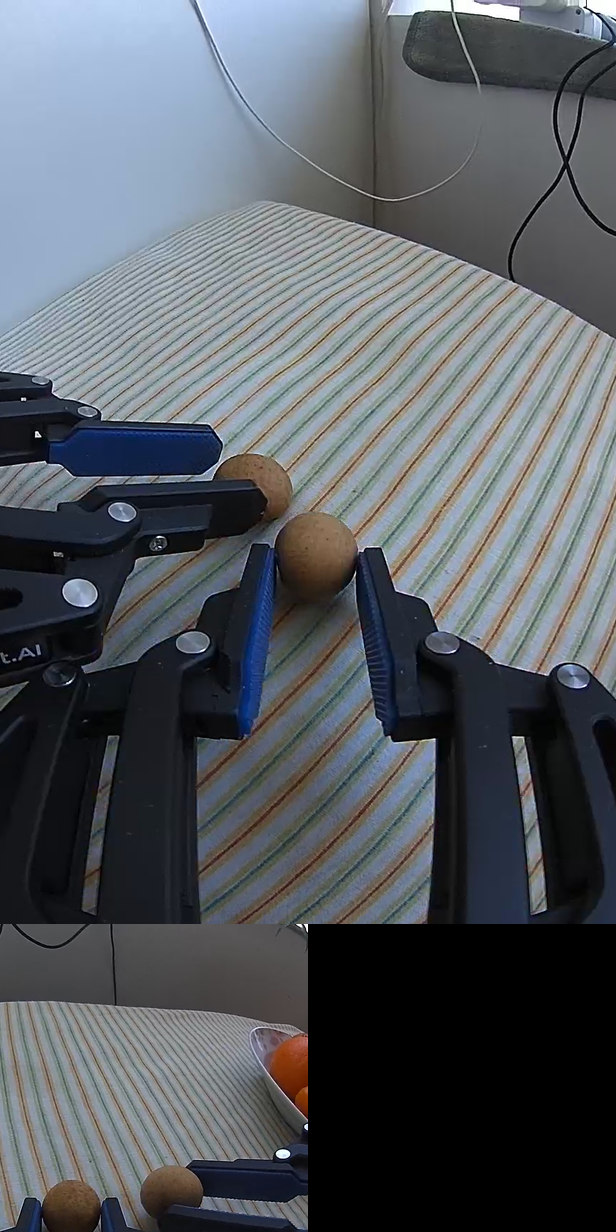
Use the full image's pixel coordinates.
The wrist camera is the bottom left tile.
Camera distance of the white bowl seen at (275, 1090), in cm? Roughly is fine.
Approximately 21 cm.

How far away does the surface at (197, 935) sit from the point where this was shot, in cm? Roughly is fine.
Approximately 49 cm.

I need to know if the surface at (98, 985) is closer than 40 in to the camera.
Yep.

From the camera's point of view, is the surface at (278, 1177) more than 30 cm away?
Nope.

